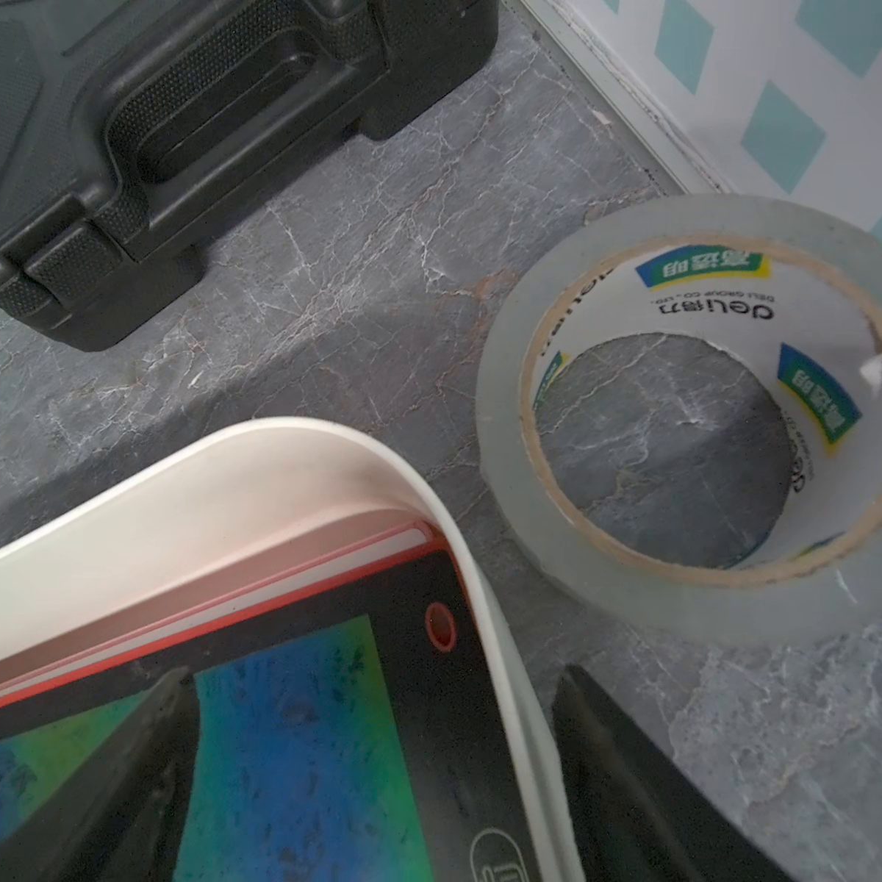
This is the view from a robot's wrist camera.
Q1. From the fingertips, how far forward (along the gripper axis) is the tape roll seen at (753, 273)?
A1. Only counting the approach direction, the tape roll seen at (753, 273) is forward of the fingertip plane by 70 mm.

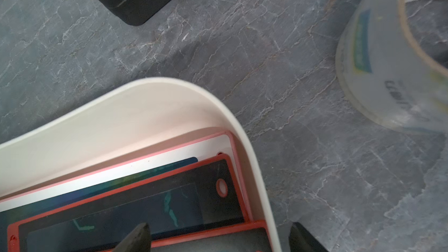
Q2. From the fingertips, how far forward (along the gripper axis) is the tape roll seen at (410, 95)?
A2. Only counting the approach direction, the tape roll seen at (410, 95) is forward of the fingertip plane by 24 mm.

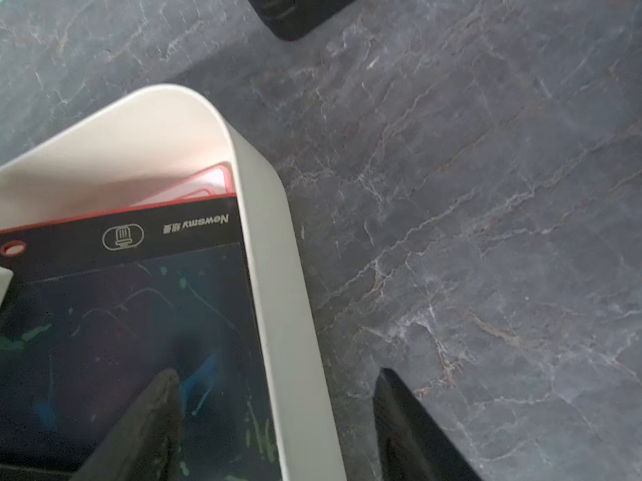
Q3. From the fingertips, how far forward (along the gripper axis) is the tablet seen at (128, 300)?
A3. Only counting the approach direction, the tablet seen at (128, 300) is forward of the fingertip plane by 70 mm.

